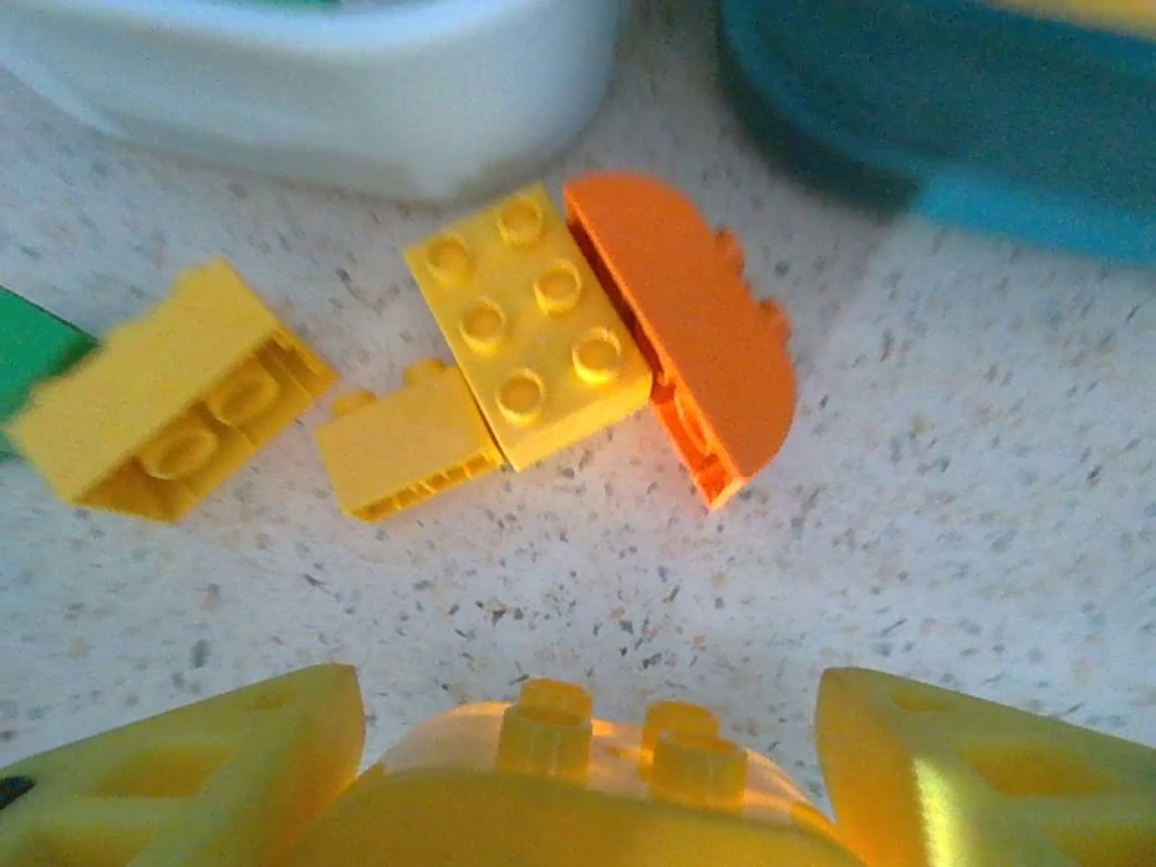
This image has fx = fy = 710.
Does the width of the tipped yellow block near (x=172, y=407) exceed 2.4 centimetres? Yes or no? yes
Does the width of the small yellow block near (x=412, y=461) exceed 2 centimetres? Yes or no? yes
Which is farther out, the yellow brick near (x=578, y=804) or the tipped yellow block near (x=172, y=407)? tipped yellow block
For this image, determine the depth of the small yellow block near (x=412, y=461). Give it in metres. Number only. 0.133
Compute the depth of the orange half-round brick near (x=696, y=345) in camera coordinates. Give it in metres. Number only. 0.121
